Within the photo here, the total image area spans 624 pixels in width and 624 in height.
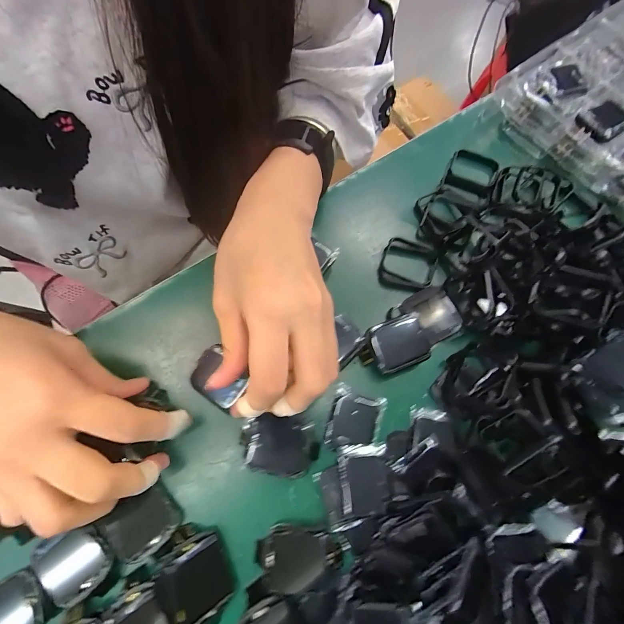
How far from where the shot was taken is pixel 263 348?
0.520ft

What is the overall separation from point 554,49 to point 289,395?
1.371 ft

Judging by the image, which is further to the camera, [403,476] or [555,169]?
[555,169]

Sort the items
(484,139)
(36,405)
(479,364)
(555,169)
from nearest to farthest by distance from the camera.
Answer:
(36,405) < (479,364) < (555,169) < (484,139)

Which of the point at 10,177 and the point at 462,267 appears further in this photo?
the point at 462,267

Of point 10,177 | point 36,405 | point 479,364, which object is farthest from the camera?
point 479,364

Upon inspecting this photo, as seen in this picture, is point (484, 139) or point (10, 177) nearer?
point (10, 177)

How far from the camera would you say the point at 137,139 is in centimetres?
19.7

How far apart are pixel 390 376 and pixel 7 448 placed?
0.713ft

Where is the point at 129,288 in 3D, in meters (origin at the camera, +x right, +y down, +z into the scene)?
(-0.177, -0.023, 0.308)

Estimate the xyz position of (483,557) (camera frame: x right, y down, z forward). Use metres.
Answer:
(0.094, 0.135, 0.175)

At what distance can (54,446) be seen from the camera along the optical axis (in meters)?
0.150

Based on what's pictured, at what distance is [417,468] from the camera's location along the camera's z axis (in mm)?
210

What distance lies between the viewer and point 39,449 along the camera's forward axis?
0.146 m

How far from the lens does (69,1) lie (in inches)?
5.79

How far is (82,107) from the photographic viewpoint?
17.5 centimetres

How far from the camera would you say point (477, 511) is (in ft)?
0.595

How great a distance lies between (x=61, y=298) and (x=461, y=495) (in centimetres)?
42.3

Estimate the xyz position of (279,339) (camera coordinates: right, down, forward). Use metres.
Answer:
(-0.016, 0.014, 0.160)

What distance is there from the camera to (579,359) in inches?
7.86

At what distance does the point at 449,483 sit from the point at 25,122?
1.028ft

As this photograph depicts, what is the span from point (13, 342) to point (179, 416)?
92mm
